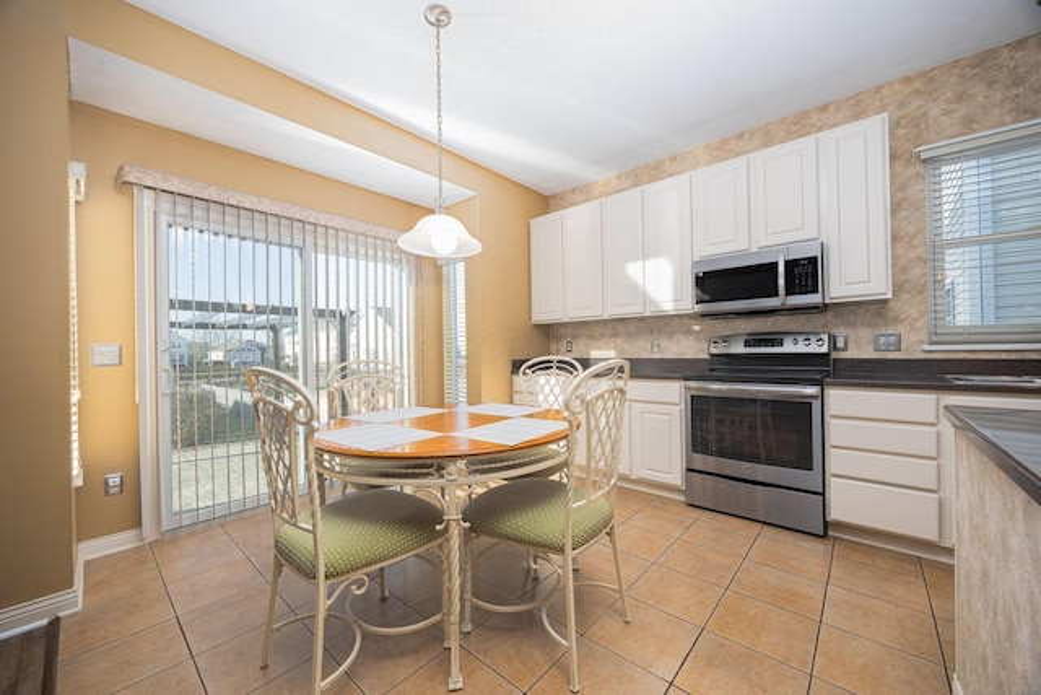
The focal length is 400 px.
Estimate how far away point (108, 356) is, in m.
2.240
